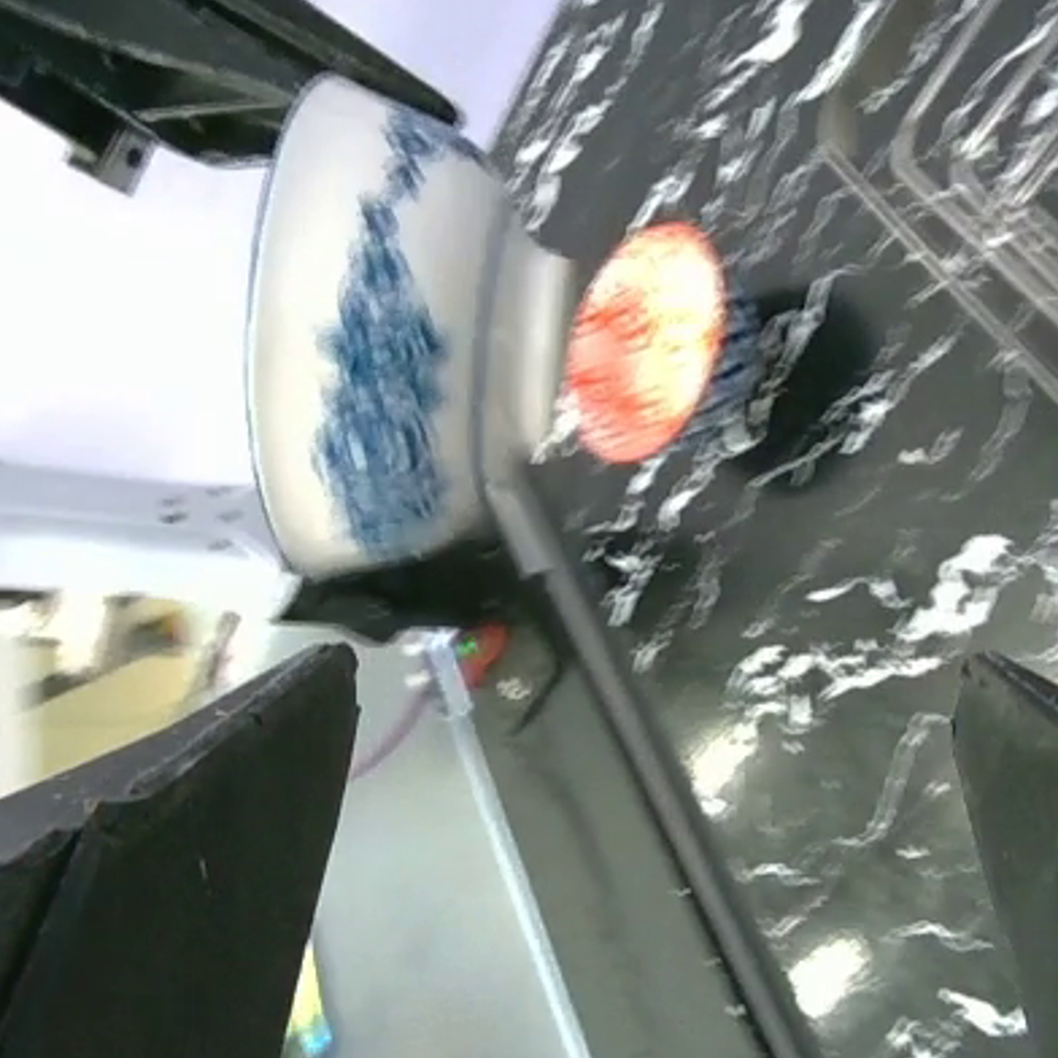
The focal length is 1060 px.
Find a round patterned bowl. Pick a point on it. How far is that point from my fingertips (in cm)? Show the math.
Where the fingertips would meet: pixel (645, 667), depth ≈ 14.9 cm
Round patterned bowl: pixel (387, 219), depth ≈ 21.6 cm
Forward = object depth - fingertip depth = 21.6 - 14.9 = 6.7 cm
Right of the fingertips ≈ -5.4 cm
Down from the fingertips ≈ -8.3 cm
Total distance = √(forward² + right² + down²) = √(6.7² + (-5.4)² + (-8.3)²) = 12.0 cm
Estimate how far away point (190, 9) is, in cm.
24.0
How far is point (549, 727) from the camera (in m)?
0.632
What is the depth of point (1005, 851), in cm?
12.5
